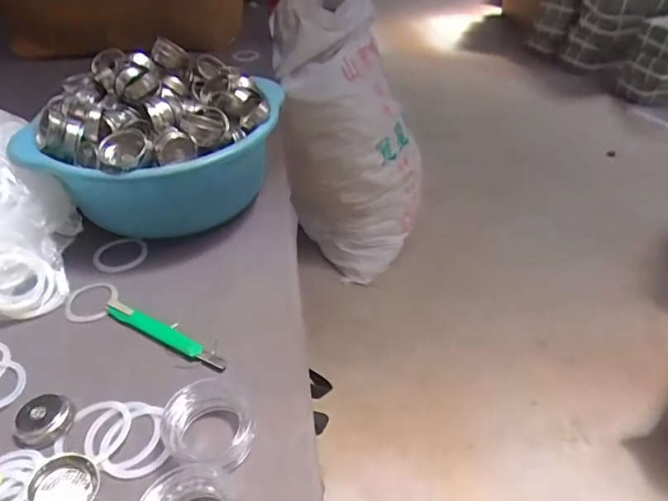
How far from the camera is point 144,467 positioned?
0.374 meters

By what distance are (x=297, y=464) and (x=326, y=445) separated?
77.9 cm

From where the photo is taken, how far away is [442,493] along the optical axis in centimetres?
103.9

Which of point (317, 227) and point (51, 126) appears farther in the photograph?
point (317, 227)

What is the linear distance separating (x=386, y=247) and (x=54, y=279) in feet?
3.778

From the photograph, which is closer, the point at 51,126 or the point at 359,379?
the point at 51,126

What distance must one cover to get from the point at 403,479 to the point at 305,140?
0.829m

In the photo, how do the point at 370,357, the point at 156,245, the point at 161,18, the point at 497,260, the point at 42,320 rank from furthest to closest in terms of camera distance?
the point at 497,260 > the point at 370,357 > the point at 161,18 > the point at 156,245 > the point at 42,320

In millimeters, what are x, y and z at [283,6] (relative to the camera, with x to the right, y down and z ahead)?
(-113, -551, 1113)

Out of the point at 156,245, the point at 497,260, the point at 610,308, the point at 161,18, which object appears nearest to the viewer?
the point at 156,245

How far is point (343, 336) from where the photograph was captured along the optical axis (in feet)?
4.354

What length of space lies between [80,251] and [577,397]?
1.152 metres

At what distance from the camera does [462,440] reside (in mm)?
1120

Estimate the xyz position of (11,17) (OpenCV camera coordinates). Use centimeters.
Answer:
(-66.9, -48.4, 102.5)

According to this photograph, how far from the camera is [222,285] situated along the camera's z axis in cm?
53.9

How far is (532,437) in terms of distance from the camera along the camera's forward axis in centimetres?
112.8

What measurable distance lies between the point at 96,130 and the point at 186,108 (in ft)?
0.317

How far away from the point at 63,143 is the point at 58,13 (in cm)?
66.5

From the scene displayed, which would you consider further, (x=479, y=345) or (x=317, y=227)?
(x=317, y=227)

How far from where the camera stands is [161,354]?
45.7 centimetres

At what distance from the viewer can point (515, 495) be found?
3.400 ft

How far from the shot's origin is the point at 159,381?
44.1 centimetres

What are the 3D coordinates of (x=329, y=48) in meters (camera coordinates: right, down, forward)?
(-0.011, -0.493, 1.204)
